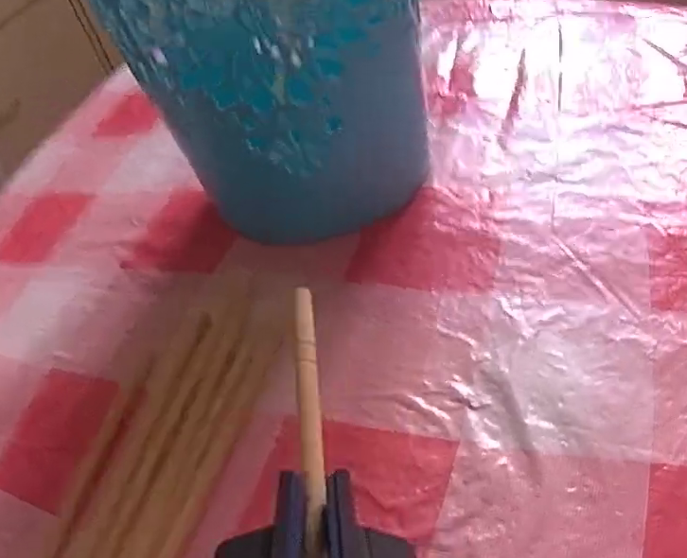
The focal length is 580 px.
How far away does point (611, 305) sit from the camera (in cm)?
17.8

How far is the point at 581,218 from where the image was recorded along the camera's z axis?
0.688 feet

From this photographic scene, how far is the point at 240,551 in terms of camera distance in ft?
0.293

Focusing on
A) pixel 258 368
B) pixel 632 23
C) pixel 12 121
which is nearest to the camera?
pixel 258 368

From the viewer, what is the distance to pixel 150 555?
15.1 cm

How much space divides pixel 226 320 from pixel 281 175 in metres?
0.058

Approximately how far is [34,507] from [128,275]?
0.113 m

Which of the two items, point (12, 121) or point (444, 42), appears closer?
point (444, 42)

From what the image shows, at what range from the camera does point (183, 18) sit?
0.527 ft

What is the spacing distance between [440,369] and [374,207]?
0.255 feet

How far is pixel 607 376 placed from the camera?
160 mm

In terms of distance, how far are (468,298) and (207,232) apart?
0.405 ft

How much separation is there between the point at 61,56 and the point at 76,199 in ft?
4.140

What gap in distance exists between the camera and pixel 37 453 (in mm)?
188

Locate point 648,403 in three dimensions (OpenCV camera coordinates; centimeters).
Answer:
(8.9, 3.4, 15.0)

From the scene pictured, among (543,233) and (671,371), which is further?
(543,233)

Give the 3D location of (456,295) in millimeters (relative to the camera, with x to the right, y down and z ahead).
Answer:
(39, 5, 198)

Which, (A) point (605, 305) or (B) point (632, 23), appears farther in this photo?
(B) point (632, 23)

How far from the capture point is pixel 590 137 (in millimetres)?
244

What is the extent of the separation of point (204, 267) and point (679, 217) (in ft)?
0.637

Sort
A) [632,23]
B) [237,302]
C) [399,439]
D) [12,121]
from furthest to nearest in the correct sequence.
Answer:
[12,121] → [632,23] → [237,302] → [399,439]

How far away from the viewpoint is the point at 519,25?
1.109 feet

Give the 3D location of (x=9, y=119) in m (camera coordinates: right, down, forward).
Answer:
(-0.776, -0.400, 1.176)
